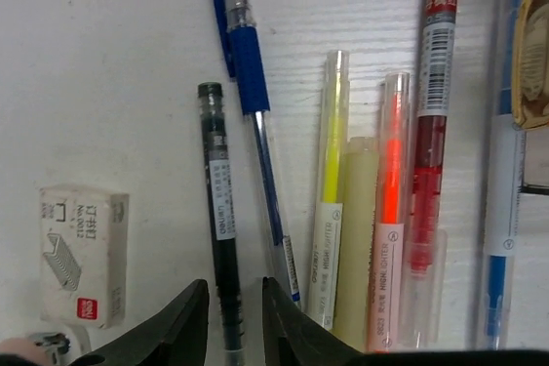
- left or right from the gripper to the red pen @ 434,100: Right.
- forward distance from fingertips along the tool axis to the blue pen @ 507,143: 2.6 cm.
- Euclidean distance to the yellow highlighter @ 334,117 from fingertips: 7.3 cm.
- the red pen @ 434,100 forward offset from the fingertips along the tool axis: 4.0 cm.
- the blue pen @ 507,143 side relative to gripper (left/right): Right.
